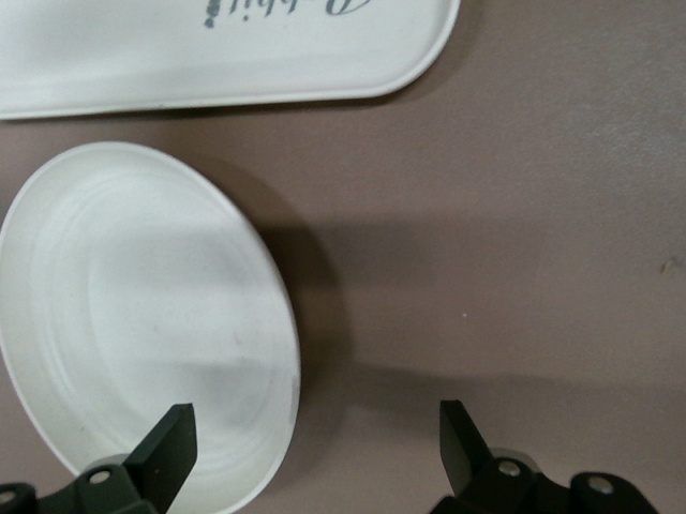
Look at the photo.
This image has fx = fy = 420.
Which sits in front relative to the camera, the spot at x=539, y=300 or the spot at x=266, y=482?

the spot at x=539, y=300

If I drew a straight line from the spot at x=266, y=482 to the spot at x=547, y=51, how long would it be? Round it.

21 centimeters

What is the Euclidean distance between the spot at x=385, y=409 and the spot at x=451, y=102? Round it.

14 centimeters

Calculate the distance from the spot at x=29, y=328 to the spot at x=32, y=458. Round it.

12 centimeters

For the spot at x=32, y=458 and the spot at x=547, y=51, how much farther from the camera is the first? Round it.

13 centimeters

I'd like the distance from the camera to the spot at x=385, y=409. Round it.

19 centimeters

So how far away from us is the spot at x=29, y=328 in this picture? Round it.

23 centimeters

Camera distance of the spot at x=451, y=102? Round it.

16 centimeters

